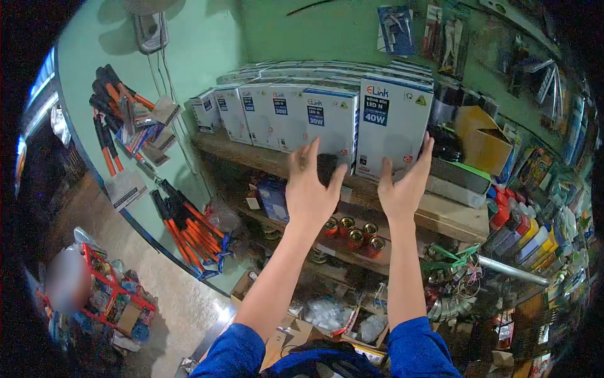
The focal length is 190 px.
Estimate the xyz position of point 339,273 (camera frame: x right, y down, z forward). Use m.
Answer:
(0.140, 0.407, 0.937)

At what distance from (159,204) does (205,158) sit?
266mm

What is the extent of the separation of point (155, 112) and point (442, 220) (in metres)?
0.87

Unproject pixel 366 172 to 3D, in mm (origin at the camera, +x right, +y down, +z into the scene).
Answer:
(114, -46, 399)

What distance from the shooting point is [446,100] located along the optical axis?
377mm

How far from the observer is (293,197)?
12.95 inches

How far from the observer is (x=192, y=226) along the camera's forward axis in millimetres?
687

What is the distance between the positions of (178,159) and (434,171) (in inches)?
34.25

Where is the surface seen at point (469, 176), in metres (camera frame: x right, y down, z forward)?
(0.317, -0.037, 0.294)

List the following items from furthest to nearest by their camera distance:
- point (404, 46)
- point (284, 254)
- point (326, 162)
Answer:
point (404, 46)
point (326, 162)
point (284, 254)

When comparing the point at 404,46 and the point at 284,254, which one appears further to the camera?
the point at 404,46

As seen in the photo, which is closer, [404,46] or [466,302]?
[466,302]

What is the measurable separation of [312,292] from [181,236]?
2.596 ft

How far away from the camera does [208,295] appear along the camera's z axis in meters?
1.41

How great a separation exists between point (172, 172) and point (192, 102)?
31.3 cm

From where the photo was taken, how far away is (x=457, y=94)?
0.35 metres

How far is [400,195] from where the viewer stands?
1.003ft

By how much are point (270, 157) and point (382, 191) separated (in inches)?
16.62

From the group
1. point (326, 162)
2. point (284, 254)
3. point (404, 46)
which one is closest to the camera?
point (284, 254)

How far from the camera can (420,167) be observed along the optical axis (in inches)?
11.11

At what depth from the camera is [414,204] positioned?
309mm

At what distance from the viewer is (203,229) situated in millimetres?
746

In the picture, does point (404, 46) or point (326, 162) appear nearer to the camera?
point (326, 162)
